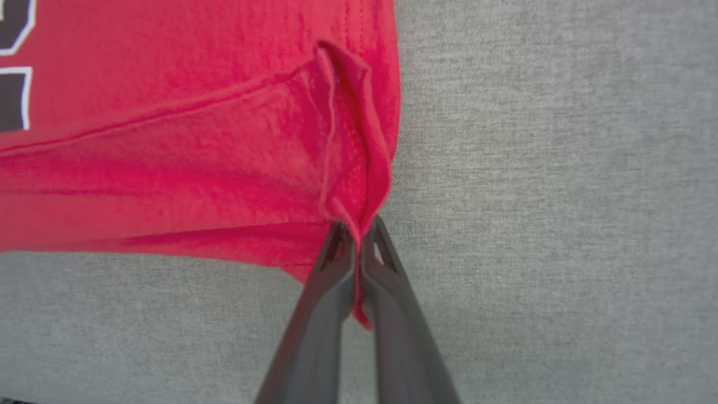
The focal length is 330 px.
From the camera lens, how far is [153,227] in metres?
0.120

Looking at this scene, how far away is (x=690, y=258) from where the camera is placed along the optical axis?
11.7 cm

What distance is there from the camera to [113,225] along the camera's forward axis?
0.121 metres

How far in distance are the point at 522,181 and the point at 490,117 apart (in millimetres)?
25

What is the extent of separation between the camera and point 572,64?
0.360 feet

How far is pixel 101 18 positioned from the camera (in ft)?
0.369

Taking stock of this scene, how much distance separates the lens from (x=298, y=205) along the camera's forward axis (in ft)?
0.381

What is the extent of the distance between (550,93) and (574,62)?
0.013m

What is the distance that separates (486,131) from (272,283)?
9.6 centimetres

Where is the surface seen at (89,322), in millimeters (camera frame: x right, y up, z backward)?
(-118, -53, -138)

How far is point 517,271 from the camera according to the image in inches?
4.77

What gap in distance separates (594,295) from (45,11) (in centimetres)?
23.0

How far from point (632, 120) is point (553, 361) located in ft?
0.297

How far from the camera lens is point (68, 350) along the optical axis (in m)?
0.142

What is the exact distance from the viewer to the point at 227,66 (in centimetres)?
11.2

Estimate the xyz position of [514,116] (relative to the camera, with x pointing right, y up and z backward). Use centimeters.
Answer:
(5.3, 2.9, -11.3)

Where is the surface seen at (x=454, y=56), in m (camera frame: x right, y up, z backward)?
(0.032, 0.050, -0.112)

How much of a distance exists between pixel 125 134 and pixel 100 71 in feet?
0.088
